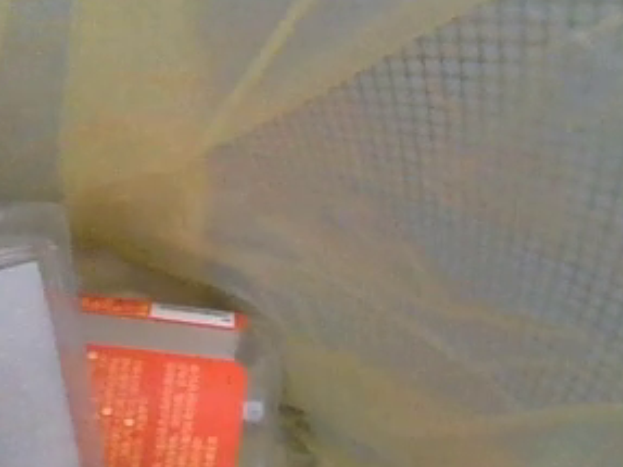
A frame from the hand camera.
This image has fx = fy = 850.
Find the distance between pixel (48, 246) and pixel (181, 400). Give it in mm. Answer: 62 millimetres
Find the distance between pixel (313, 459) and pixel (554, 428). Give it in mm. Answer: 149 millimetres
Find the distance between pixel (94, 253) and pixel (222, 400). Give it in mm. Answer: 79 millimetres
